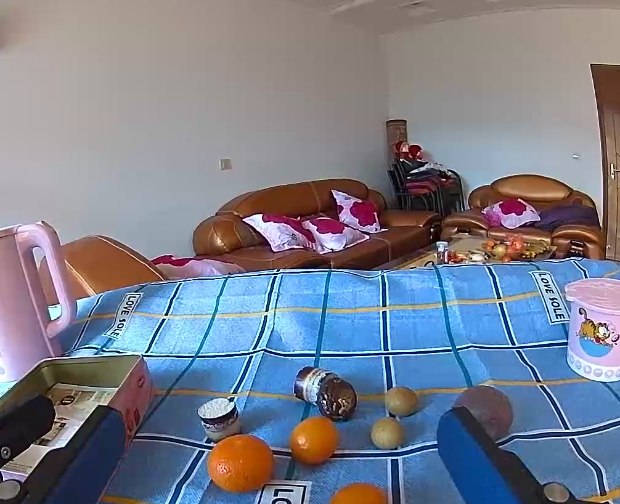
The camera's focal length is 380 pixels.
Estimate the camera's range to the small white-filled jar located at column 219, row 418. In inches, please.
10.8 in
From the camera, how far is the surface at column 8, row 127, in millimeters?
1702 mm
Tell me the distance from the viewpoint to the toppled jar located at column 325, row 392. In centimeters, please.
29.9 cm
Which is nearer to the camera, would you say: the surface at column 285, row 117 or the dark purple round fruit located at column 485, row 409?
the dark purple round fruit located at column 485, row 409
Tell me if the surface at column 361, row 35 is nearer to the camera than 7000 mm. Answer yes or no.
yes
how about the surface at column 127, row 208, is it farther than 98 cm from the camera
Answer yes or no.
yes
